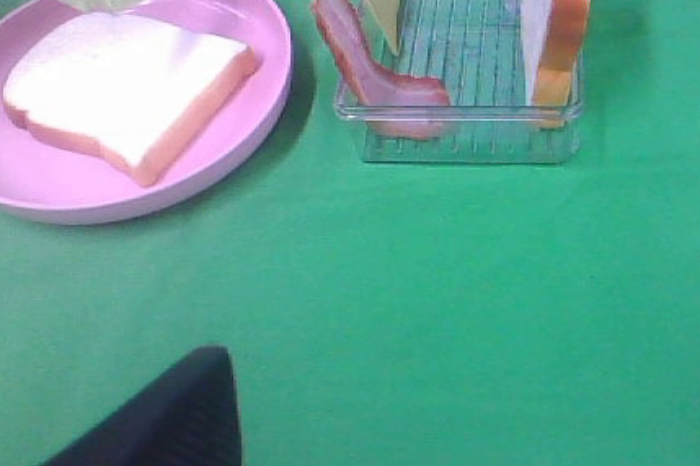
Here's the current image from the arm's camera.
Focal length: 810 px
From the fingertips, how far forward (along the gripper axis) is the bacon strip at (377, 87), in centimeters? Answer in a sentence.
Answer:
In the gripper's forward direction, the gap from the tips to the bacon strip at (377, 87) measures 36.0 cm.
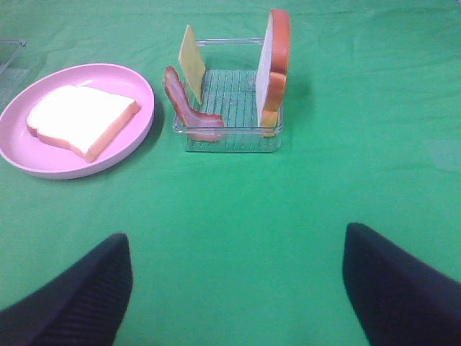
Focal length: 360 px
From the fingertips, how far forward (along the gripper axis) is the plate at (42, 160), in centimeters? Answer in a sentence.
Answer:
In the gripper's forward direction, the gap from the tips to the plate at (42, 160) measures 34.4 cm.
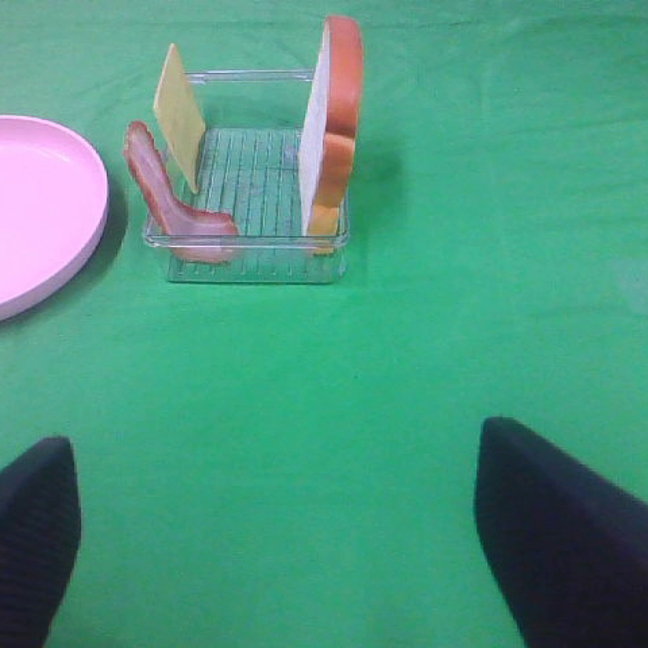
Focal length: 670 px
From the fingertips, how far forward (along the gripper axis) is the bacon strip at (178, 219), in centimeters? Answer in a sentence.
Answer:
In the gripper's forward direction, the gap from the tips to the bacon strip at (178, 219) measures 36.0 cm.
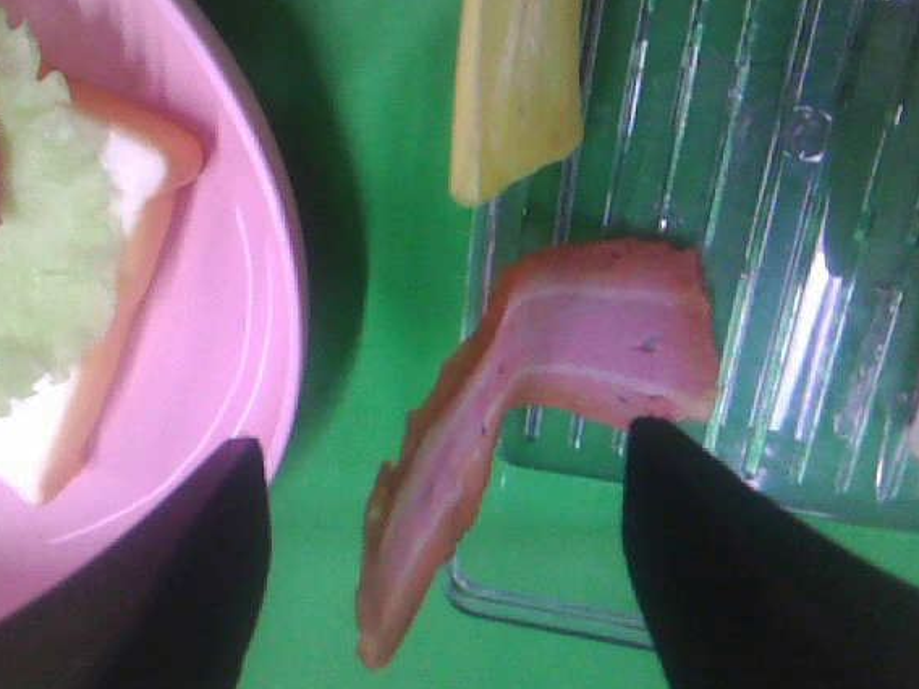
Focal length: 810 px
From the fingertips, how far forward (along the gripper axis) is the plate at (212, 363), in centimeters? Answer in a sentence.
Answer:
In the gripper's forward direction, the gap from the tips to the plate at (212, 363) measures 9.8 cm.
